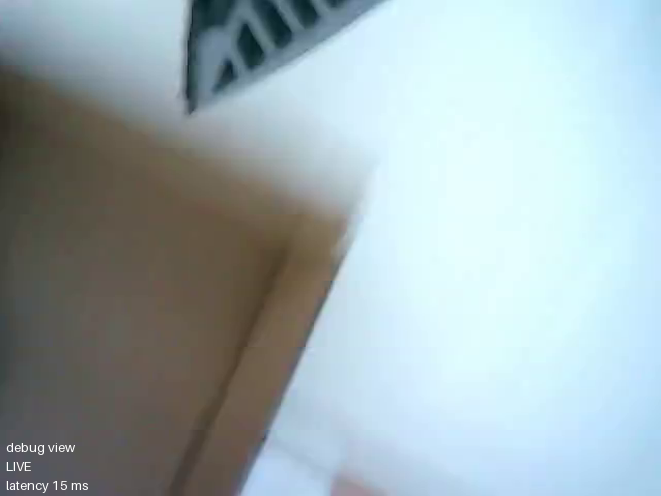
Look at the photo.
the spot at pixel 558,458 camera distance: 0.223 meters
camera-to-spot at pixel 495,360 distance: 0.233 meters
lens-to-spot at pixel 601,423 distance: 0.225 meters
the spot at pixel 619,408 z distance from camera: 0.226 meters
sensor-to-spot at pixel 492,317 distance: 0.236 meters
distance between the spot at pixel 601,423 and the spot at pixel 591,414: 0.006 meters
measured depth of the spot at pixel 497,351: 0.233 meters
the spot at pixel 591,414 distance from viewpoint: 0.226 meters
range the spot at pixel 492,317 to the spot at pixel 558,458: 0.070 meters
